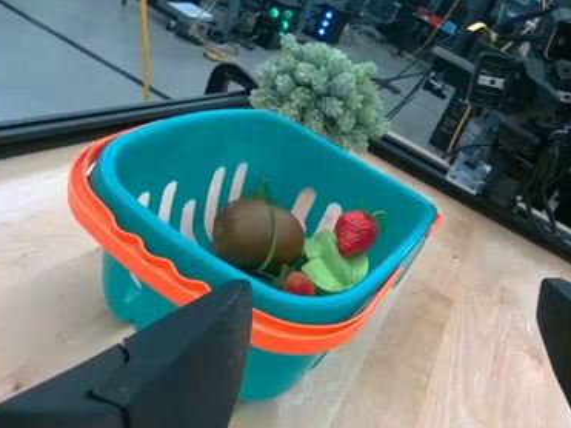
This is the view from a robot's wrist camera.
In this image, the strawberry @ (x=356, y=230) sits on the gripper's left.
Depth-wise, along the approach, the strawberry @ (x=356, y=230) lies in front of the fingers by 23.9cm.
